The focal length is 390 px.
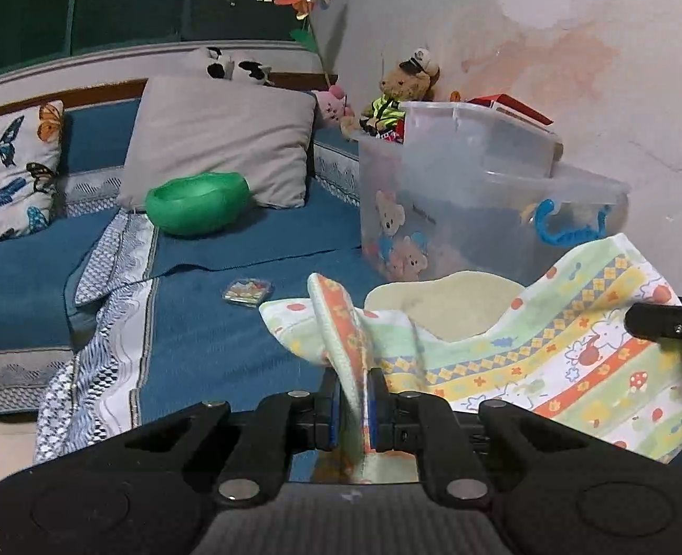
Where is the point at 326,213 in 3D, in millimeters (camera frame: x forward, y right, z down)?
(1049, -40, -172)

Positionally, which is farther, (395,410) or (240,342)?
(240,342)

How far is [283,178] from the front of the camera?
111.8 centimetres

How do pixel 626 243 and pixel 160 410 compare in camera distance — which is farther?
pixel 160 410

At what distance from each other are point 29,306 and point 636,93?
1.17 meters

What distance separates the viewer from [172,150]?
3.454 feet

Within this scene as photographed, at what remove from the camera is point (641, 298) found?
7.30 inches

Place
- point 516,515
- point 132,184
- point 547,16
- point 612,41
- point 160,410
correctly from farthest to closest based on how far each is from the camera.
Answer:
point 132,184
point 547,16
point 612,41
point 160,410
point 516,515

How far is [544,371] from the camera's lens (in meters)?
0.21

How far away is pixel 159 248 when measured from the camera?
0.83 meters

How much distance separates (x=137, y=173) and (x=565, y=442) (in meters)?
1.24

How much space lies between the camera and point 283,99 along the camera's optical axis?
120.4 cm

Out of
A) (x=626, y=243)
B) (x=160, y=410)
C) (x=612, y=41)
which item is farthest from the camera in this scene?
(x=612, y=41)

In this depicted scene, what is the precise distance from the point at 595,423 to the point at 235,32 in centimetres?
227.2

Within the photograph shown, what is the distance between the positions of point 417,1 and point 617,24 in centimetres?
69.8

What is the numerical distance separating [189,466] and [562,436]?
7.9cm

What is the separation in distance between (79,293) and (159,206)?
0.28 m

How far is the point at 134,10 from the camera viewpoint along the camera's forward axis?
153.4cm

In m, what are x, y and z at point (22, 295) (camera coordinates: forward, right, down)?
(0.624, -0.677, 0.034)

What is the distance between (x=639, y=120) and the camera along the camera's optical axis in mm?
437

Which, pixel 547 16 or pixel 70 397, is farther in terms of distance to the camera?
pixel 547 16

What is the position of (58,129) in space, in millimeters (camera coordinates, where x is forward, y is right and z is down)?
(993, -957, -500)

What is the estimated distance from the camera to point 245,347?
500 mm
